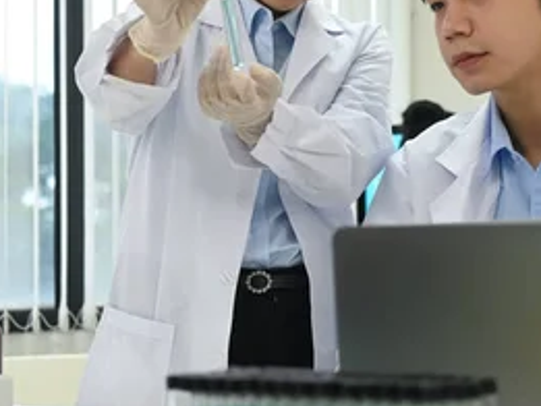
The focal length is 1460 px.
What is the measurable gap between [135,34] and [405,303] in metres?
0.95

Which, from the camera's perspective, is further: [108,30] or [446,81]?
[446,81]

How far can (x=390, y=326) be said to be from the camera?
108 cm

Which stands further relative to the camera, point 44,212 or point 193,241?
point 44,212

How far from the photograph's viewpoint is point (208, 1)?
1921 mm

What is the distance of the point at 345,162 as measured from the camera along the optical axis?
1.92 metres

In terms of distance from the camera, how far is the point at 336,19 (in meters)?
2.19

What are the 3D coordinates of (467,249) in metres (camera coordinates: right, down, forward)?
(0.14, 0.03, 1.06)

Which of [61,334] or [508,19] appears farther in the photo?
[61,334]

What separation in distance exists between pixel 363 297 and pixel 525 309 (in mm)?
117

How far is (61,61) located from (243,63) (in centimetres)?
207

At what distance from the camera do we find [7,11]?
3779 millimetres

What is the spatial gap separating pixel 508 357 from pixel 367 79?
108cm

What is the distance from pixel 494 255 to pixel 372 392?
0.22 m

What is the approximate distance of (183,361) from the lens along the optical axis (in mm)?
1969

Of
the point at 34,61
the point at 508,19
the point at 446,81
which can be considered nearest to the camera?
the point at 508,19

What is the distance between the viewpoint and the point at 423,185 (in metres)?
1.99

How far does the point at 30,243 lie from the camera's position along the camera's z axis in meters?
3.87

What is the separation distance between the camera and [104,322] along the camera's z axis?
2.03m

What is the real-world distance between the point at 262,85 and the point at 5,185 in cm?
202

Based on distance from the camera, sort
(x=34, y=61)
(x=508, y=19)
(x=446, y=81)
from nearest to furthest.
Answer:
(x=508, y=19)
(x=34, y=61)
(x=446, y=81)

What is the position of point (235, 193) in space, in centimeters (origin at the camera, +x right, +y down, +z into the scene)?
(-5, -1, 199)

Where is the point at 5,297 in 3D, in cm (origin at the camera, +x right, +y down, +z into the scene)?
(-69, 25, 381)
